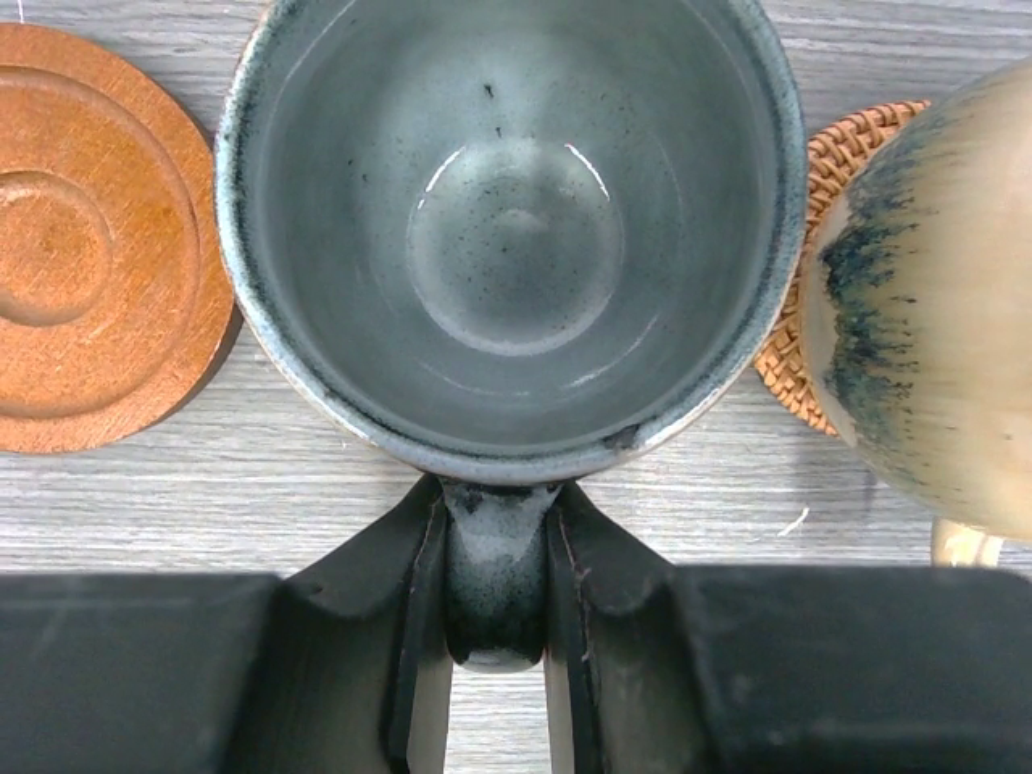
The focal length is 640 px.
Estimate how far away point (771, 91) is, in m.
0.093
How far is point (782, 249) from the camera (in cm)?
9.2
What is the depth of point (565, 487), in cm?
11.9
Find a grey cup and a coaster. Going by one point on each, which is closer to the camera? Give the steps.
Grey cup: pixel (510, 221), depth ≈ 13.1 cm
Coaster: pixel (116, 294), depth ≈ 16.9 cm
Compare the depths: 13.1 < 16.9
Closer: grey cup
